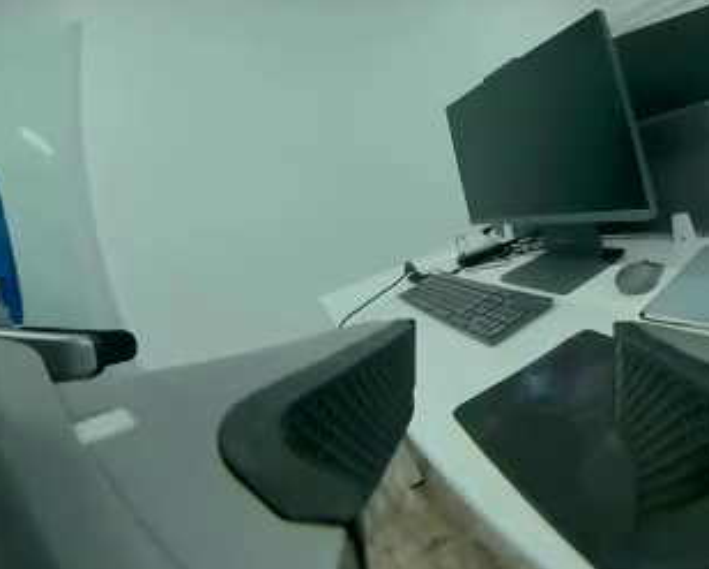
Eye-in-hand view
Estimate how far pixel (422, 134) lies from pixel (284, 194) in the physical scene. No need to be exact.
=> The distance from pixel (284, 194) to pixel (422, 134) is 0.8 m.
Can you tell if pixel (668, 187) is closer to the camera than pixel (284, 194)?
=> yes
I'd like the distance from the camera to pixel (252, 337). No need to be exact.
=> Pixel (252, 337) appears at a camera distance of 1.9 m.
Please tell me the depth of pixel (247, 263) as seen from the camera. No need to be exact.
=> Looking through the camera, pixel (247, 263) is about 1.8 m away.
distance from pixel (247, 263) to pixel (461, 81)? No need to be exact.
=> Pixel (247, 263) and pixel (461, 81) sit about 1.7 m from each other.
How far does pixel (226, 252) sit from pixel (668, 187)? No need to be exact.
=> The 3D distance between pixel (668, 187) and pixel (226, 252) comes to 1.8 m.
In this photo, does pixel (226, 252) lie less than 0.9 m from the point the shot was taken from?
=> no
